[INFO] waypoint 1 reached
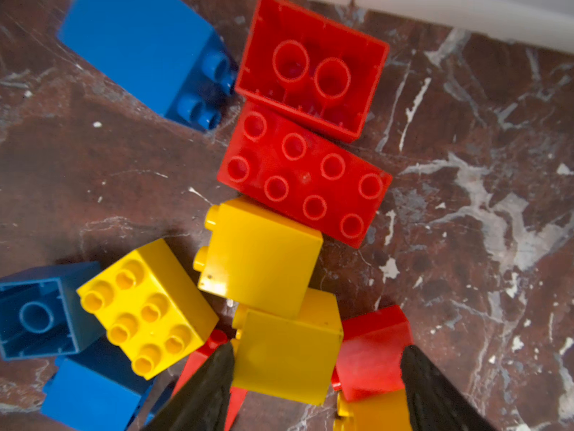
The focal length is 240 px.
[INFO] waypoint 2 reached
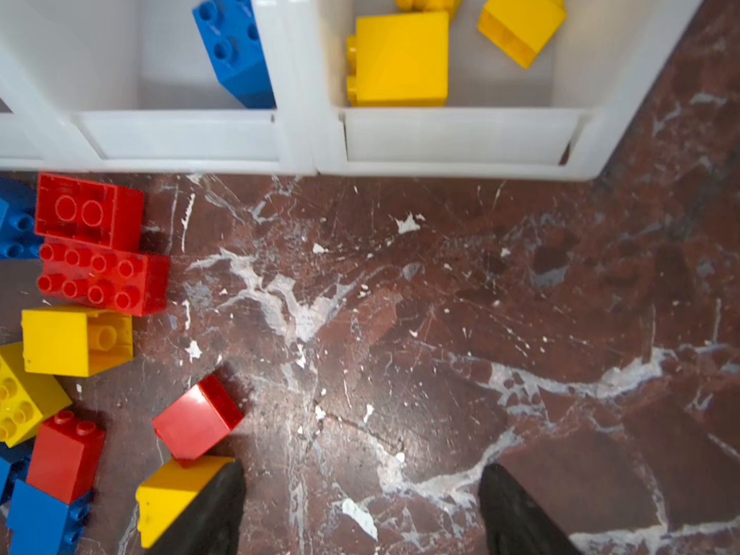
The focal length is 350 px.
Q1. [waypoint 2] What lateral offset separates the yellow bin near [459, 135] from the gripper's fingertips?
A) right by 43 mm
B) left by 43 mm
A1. A

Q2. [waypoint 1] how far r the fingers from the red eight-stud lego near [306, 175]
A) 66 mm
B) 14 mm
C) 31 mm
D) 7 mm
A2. A

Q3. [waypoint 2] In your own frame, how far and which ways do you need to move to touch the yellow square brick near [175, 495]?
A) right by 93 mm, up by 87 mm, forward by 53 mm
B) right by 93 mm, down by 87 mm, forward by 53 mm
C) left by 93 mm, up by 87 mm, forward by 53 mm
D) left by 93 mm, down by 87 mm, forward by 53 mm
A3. D

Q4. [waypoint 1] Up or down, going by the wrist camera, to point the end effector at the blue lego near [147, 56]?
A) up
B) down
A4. A

